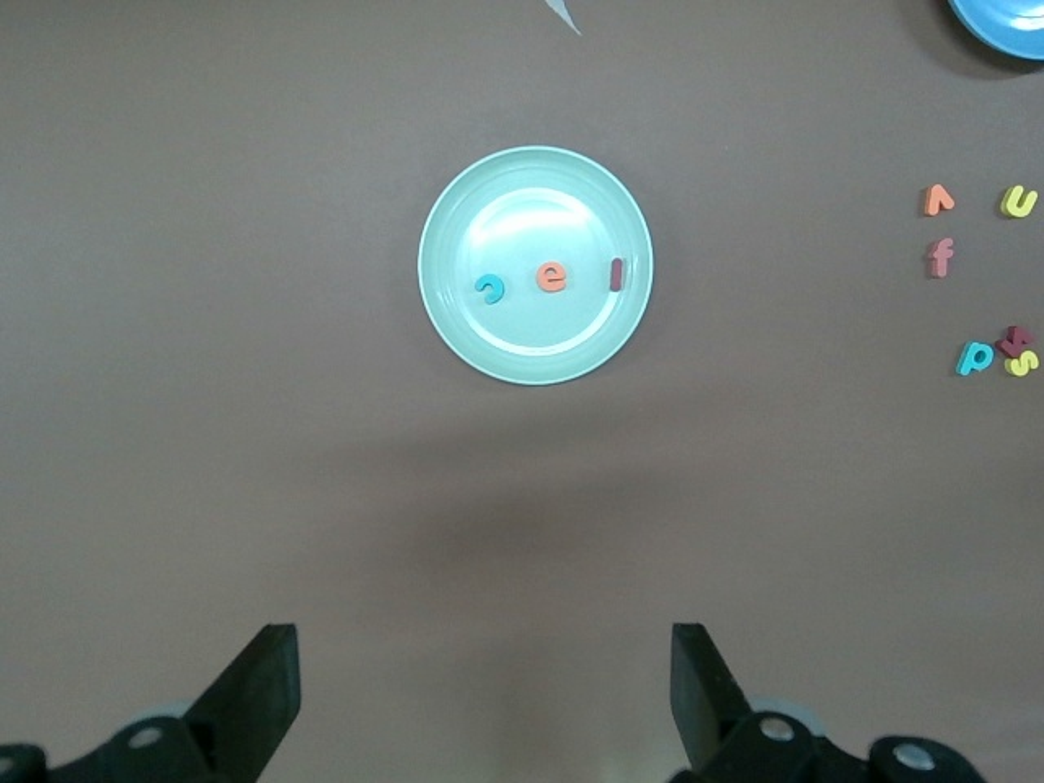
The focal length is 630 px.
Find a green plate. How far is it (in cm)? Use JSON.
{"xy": [534, 265], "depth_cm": 54.8}
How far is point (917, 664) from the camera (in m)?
0.630
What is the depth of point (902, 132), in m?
0.541
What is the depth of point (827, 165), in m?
0.545
